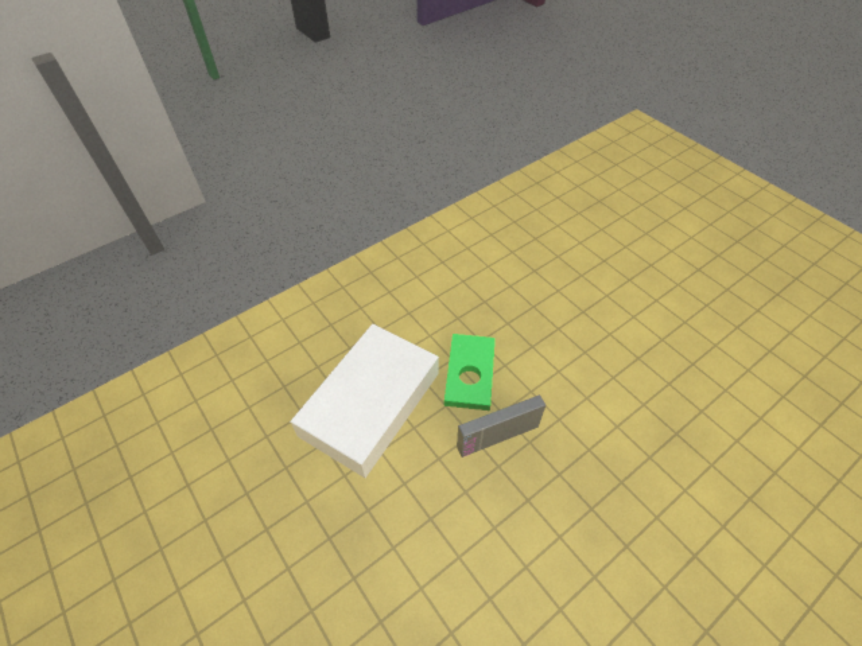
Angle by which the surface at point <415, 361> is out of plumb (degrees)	90
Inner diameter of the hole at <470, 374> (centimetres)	2.0
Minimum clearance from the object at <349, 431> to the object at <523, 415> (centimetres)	4.8
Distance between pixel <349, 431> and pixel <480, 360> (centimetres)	13.2
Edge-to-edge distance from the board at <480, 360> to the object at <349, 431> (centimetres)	0.8
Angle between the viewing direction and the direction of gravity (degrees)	37
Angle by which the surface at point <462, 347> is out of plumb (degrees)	90
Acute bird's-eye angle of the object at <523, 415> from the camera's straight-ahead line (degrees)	68
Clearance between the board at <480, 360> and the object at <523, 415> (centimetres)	1.9
